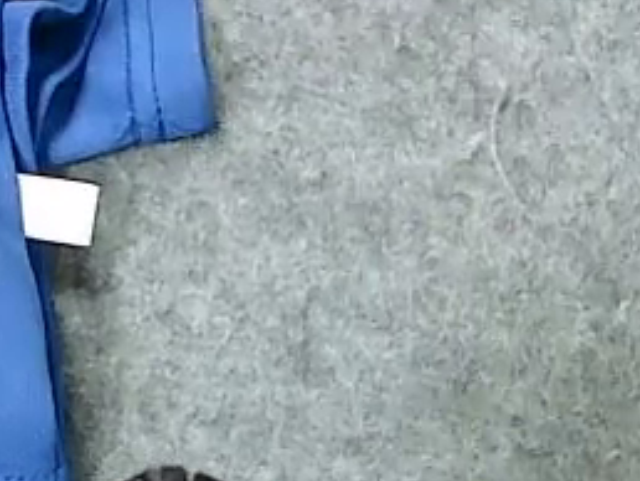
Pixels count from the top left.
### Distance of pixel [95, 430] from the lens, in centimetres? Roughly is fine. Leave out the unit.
25

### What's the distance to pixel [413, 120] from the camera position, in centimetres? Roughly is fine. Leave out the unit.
27

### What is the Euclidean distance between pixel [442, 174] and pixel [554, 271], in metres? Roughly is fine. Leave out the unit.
0.03

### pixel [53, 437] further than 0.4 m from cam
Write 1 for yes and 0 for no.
0

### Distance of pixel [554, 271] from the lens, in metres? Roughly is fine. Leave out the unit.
0.27

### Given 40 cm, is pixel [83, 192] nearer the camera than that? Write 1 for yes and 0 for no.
1

